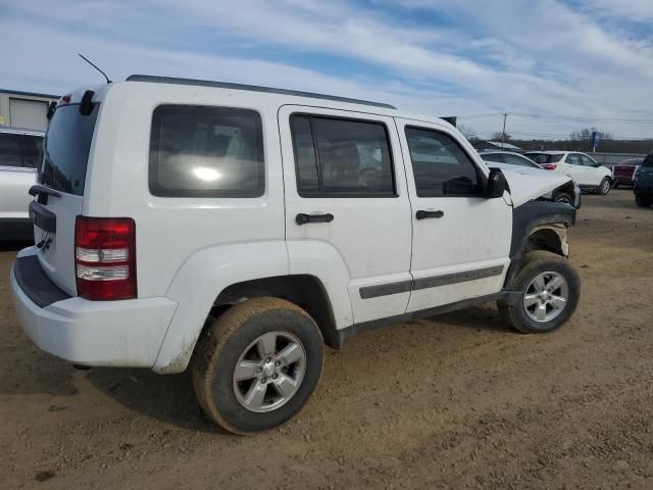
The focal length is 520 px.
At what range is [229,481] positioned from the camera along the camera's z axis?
2.61m

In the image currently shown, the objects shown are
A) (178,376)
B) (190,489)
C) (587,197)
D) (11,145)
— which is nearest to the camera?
(190,489)

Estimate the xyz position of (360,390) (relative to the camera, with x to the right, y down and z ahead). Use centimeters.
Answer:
(24, 100, 356)

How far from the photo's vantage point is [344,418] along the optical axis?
126 inches

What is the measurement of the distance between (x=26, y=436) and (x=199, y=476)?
1.08 meters

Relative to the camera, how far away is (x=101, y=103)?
8.43 feet

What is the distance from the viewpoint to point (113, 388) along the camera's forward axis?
11.5 feet

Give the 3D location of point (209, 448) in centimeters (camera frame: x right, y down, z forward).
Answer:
(-65, 113, 286)

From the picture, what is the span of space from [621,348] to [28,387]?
4.57 meters

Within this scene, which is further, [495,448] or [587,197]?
[587,197]

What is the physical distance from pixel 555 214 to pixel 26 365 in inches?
172

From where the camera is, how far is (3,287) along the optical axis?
18.6ft

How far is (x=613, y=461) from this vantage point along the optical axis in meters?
2.79

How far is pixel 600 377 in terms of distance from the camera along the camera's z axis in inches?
150

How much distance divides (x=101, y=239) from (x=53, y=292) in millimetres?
569

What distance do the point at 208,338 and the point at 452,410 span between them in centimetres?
163

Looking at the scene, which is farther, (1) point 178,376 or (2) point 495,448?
(1) point 178,376

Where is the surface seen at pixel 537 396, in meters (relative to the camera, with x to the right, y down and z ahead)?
(1.43, 1.03, 3.51)

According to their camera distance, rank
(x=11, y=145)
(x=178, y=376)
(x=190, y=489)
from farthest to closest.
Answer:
1. (x=11, y=145)
2. (x=178, y=376)
3. (x=190, y=489)

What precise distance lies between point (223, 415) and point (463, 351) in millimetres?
2208

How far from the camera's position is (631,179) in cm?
2203

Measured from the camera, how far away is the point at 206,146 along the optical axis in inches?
108

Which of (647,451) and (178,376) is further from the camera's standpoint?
(178,376)
